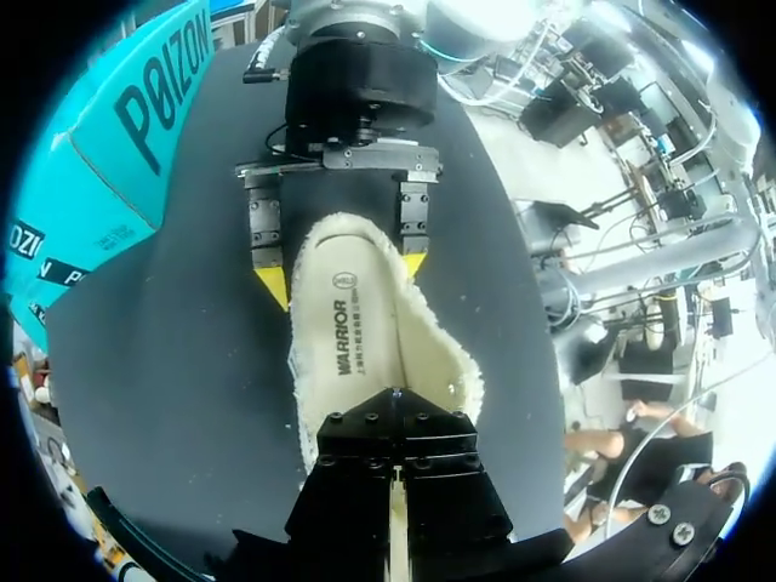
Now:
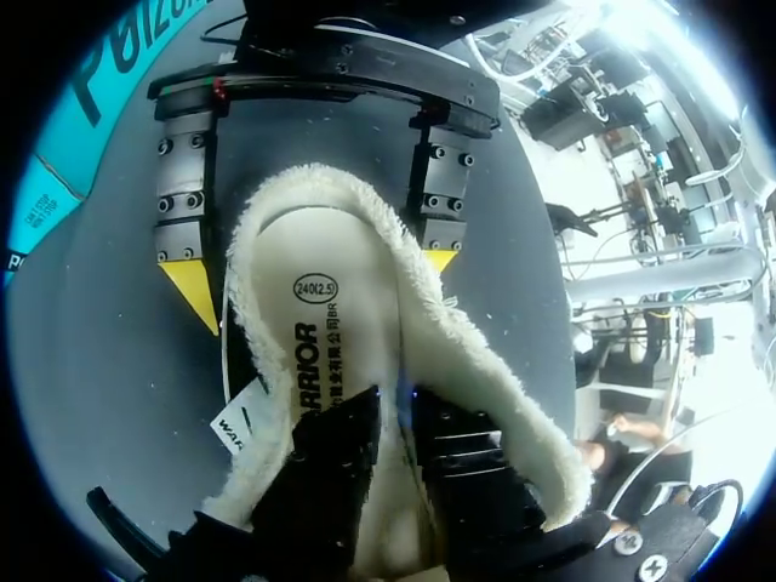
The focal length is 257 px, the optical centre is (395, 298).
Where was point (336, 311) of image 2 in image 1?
[356, 292]
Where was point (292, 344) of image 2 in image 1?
[332, 312]
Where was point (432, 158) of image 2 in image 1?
[403, 201]
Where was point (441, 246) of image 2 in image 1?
[414, 252]
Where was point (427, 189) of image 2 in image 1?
[402, 220]
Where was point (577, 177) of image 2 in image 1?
[582, 172]
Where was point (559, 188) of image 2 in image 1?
[559, 187]
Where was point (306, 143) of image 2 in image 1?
[332, 191]
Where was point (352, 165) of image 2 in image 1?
[360, 208]
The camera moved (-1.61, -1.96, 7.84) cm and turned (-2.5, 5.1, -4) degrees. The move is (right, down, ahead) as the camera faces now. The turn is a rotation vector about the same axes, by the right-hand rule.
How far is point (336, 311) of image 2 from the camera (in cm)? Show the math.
In image 1: (356, 292)
Lens distortion: small
Without the rotation = (356, 292) rotated by (2.5, -5.1, 4) degrees = (333, 277)
Parallax in y = 277 - 311 = -34 px
Pixels from centre = 277 - 298 = -21 px
Depth = (focal length * move down - pixels from centre * move ahead) / parallax = (257 * (-1.96) - (-21) * 7.84) / (-34) = (-503.72 - (-164.64)) / (-34) = -339.08 / (-34) = 10.0 cm
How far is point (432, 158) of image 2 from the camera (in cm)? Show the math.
In image 1: (403, 201)
Lens distortion: too large to triangulate
Depth ~ 8.7 cm
